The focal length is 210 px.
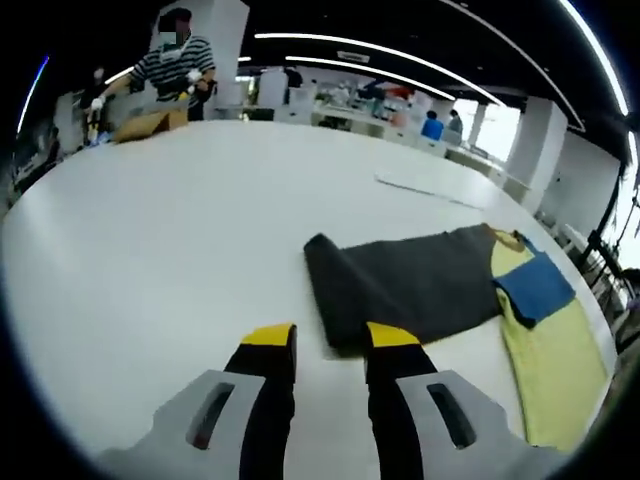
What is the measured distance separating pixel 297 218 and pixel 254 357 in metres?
0.205

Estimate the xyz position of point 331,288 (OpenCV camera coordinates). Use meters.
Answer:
(0.002, 0.042, 0.169)

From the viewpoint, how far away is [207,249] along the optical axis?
0.196 m

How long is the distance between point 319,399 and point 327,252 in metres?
0.127

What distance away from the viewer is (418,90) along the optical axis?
15.597 feet

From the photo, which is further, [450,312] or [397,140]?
[397,140]

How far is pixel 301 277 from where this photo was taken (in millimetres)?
189

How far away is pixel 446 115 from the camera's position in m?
4.786

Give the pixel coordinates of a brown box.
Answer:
(145, 123)

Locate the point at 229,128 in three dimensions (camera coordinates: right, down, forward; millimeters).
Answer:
(-401, -436, 710)

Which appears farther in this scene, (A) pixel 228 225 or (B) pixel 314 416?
(A) pixel 228 225

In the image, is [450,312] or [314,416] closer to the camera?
[314,416]

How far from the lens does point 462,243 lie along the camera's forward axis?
27.4cm

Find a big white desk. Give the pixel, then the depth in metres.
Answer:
(150, 230), 0.201 metres

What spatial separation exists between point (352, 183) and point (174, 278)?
1.053 ft

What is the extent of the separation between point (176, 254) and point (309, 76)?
6.384 meters

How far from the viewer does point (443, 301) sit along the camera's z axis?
18.0 centimetres

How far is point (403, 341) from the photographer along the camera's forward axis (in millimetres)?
89

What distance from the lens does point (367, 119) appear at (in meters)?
2.207
